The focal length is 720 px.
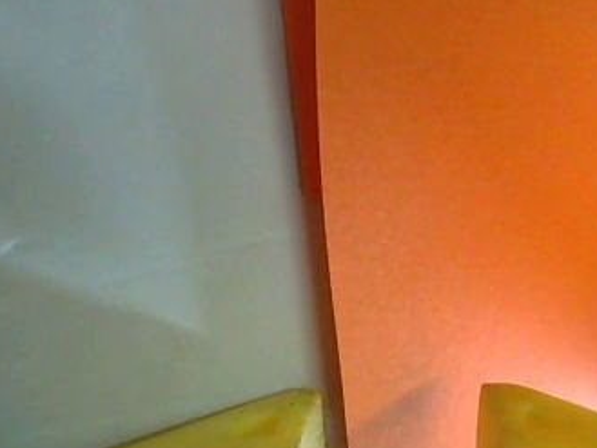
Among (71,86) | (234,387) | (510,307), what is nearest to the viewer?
(71,86)

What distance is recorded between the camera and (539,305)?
114mm

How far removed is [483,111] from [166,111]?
0.043 meters

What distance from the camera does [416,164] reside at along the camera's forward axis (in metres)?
0.088

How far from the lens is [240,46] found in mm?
70

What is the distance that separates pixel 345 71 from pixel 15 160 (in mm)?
34

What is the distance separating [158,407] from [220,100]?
0.113 feet

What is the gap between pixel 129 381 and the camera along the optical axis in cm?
7.9

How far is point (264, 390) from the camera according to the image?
90mm

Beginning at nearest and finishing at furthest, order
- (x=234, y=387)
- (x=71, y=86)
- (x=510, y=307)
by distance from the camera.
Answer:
(x=71, y=86) < (x=234, y=387) < (x=510, y=307)

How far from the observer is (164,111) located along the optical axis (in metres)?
0.069

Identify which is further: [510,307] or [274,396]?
[510,307]

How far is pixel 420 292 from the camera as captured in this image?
98 mm

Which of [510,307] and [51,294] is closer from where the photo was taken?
[51,294]

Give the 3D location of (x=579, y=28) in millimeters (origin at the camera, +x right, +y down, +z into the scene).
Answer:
(40, -28, 95)

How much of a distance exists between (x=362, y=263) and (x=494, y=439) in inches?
1.01

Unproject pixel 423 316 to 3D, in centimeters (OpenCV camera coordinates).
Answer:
(1.8, 1.3, 10.0)

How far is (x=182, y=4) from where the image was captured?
0.066m

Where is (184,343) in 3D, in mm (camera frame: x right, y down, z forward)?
(-12, 13, 81)

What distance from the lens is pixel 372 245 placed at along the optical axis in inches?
3.53

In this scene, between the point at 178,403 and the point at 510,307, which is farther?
the point at 510,307

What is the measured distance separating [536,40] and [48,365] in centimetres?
7.0
